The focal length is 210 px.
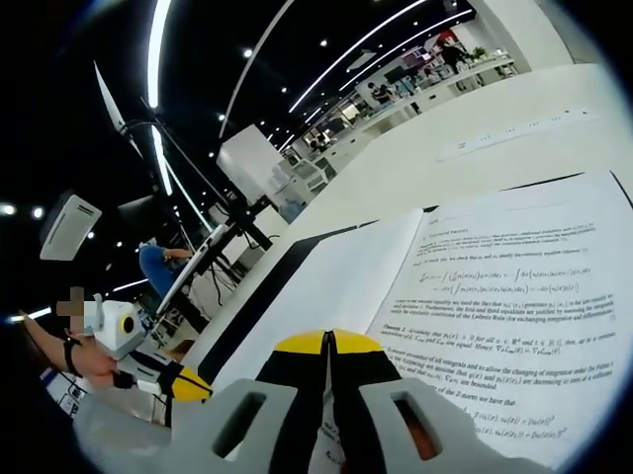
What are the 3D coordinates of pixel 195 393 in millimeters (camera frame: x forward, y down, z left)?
(163, 181, 154)

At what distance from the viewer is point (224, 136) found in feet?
13.48

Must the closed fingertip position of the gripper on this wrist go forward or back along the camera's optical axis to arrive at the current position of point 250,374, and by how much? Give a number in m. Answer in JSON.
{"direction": "forward", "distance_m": 0.042}

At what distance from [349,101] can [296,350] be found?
6018mm

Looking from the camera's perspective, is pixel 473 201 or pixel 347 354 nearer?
pixel 347 354

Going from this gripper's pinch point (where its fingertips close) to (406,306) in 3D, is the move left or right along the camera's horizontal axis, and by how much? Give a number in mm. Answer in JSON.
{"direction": "right", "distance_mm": 46}

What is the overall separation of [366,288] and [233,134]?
540.7 centimetres

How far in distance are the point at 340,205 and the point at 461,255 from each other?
30.8 centimetres

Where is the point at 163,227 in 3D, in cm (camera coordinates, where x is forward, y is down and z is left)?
(128.3, -11.1, 125.9)

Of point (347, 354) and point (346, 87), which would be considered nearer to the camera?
point (347, 354)

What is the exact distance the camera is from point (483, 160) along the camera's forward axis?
0.18 m

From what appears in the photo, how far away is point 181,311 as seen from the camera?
1715 mm

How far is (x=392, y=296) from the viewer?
0.13m

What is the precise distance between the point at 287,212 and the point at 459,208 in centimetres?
401.4

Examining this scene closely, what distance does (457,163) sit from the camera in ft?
0.70

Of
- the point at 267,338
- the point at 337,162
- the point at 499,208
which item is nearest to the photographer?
the point at 499,208

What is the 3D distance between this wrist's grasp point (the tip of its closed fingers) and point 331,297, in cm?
6.0

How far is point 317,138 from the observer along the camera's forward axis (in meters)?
4.98

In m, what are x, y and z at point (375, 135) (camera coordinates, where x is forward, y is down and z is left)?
(2.366, -1.350, -0.646)

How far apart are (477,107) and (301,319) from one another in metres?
0.57

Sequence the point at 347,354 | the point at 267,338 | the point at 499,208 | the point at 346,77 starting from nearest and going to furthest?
the point at 347,354, the point at 499,208, the point at 267,338, the point at 346,77

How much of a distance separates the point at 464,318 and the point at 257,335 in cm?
22.0

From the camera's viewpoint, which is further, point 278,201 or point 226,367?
point 278,201

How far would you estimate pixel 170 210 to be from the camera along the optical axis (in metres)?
1.30

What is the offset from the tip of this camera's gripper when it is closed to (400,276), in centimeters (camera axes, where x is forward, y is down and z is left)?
(1.6, -3.7, -5.0)

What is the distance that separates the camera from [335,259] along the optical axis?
0.24 m

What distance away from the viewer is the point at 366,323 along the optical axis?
0.426 ft
